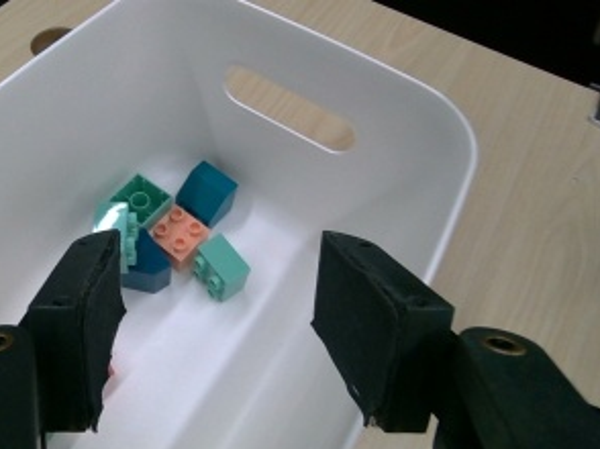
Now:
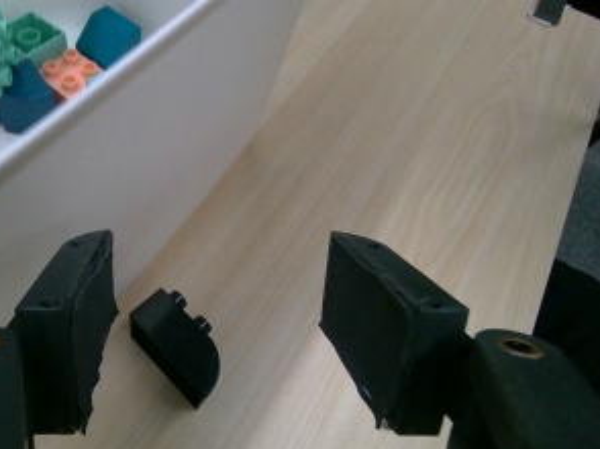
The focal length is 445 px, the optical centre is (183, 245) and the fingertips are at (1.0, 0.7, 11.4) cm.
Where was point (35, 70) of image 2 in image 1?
[148, 235]
